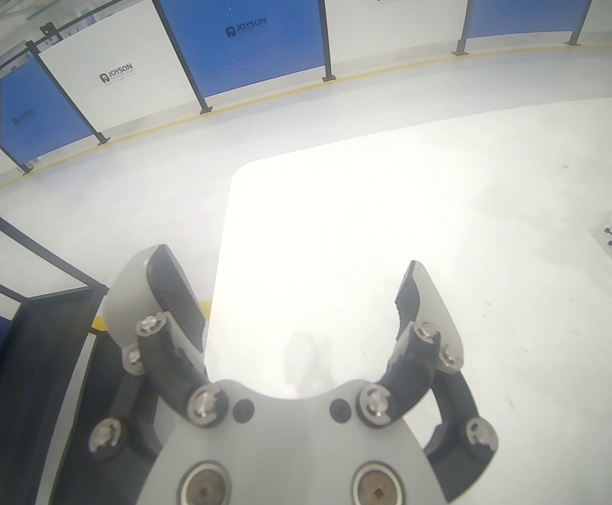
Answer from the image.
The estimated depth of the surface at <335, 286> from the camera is 10.6 in.
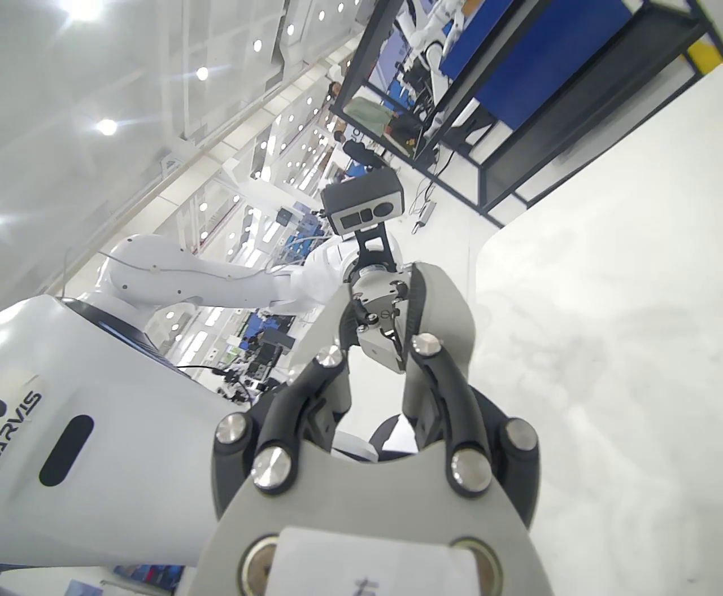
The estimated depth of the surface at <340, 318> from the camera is 4.1 in.
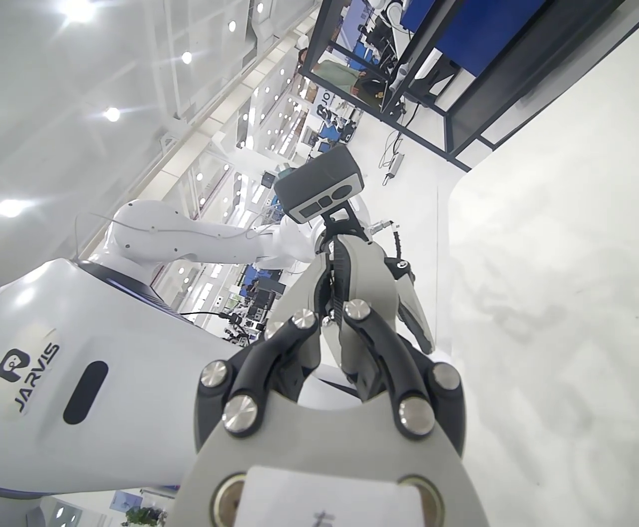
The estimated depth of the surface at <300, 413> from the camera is 2.3 in.
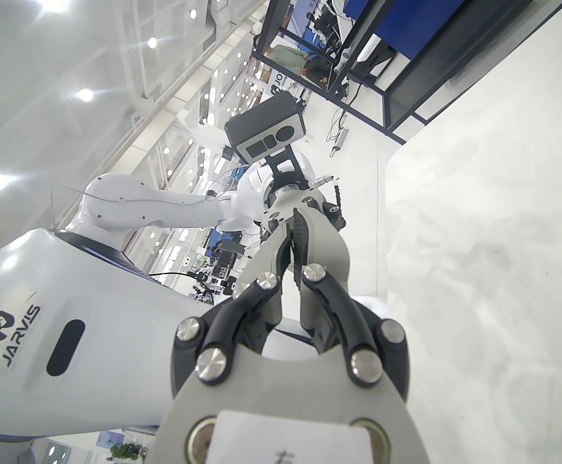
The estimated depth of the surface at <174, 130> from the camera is 182.0 in.
